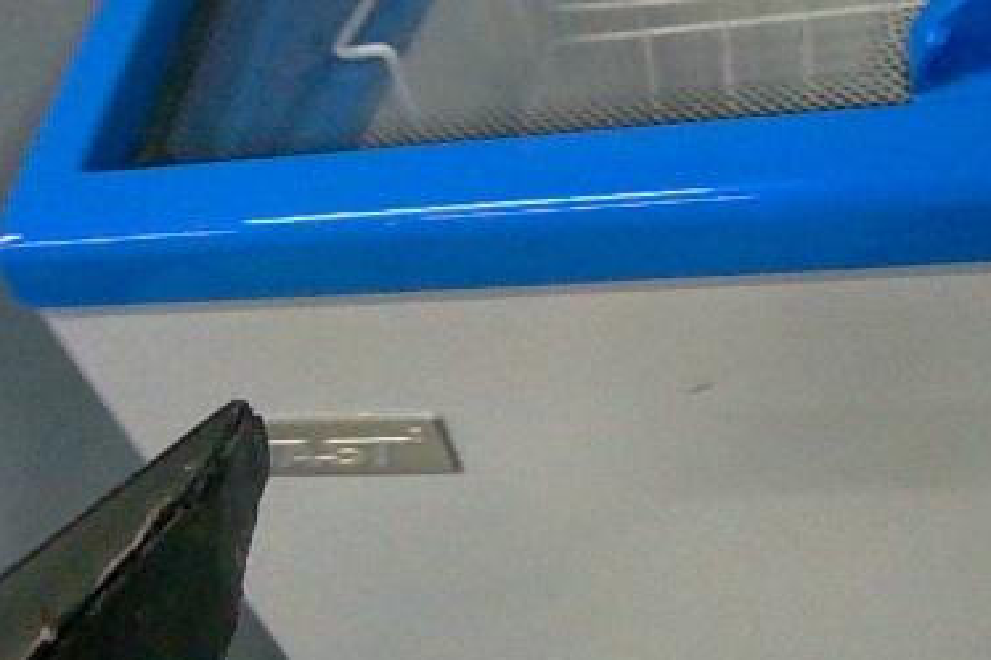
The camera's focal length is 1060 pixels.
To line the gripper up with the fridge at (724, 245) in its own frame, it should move 19 millimeters right and 44 millimeters down.
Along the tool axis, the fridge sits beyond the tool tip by 112 millimeters.
